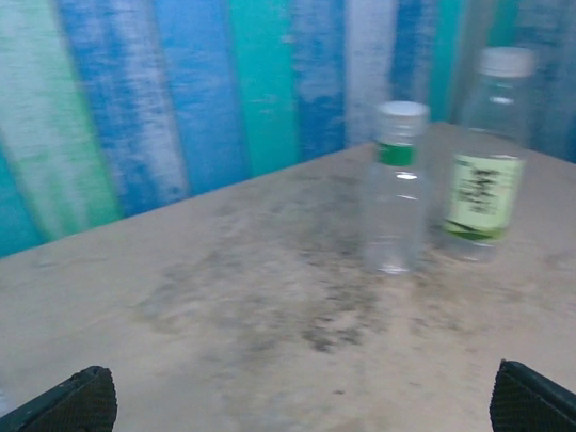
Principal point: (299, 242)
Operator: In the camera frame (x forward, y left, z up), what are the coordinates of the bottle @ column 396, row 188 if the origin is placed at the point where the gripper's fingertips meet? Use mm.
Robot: 275, -85, 82
